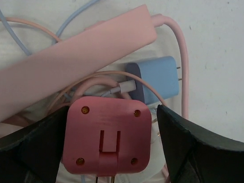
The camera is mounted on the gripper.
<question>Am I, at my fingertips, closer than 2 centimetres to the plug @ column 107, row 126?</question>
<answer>No.</answer>
